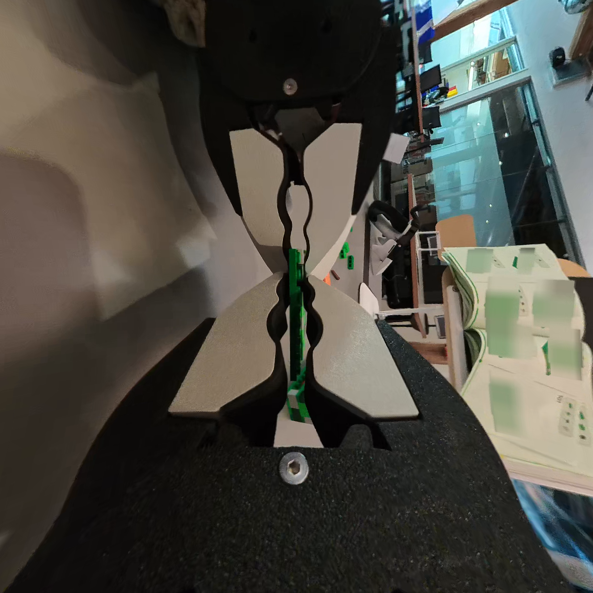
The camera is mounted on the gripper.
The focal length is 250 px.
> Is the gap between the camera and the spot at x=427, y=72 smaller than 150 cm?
No.
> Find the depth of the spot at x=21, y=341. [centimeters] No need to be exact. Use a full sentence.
The spot at x=21, y=341 has a depth from the camera of 9 cm.
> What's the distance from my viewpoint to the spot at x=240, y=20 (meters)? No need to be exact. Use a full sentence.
The spot at x=240, y=20 has a depth from the camera of 0.10 m.
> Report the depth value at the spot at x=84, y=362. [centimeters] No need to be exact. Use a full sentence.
From where the picture was taken, the spot at x=84, y=362 is about 11 cm away.
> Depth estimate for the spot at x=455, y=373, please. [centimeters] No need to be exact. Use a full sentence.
The camera is separated from the spot at x=455, y=373 by 42 cm.
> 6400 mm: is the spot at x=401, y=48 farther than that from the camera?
No.
